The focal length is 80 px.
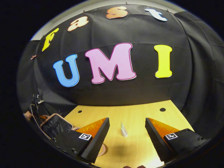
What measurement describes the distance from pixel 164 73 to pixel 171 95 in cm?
29.1

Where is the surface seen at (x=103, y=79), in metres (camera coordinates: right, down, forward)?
(-0.072, -0.041, 0.591)

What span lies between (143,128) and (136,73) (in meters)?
0.461

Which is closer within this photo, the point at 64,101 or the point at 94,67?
the point at 94,67

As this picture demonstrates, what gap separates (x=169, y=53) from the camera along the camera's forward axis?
42.8 cm

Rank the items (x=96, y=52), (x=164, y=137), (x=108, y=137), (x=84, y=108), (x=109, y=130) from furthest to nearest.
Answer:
(x=84, y=108) > (x=96, y=52) > (x=109, y=130) > (x=108, y=137) > (x=164, y=137)

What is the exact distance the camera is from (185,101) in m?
0.540

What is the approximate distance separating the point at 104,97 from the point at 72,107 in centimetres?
52.5

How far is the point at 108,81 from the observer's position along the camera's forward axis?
591 mm

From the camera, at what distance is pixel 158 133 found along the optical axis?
0.064 m

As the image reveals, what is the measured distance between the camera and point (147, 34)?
1.361 feet

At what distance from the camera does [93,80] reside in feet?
1.989

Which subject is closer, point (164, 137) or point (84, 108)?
point (164, 137)

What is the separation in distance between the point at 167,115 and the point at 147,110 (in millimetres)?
181

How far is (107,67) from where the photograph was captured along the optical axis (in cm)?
54.8

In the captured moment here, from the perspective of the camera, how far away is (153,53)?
1.504 feet

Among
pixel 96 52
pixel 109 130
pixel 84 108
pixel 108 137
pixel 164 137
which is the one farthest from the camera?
pixel 84 108

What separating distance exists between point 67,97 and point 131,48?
881 millimetres

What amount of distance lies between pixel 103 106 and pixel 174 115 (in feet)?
2.246

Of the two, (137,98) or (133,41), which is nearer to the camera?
(133,41)

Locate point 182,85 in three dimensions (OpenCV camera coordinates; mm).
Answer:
(685, 11, 492)

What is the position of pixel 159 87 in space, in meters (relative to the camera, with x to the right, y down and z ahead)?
(0.402, 0.032, 0.546)

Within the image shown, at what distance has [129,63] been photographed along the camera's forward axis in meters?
0.512
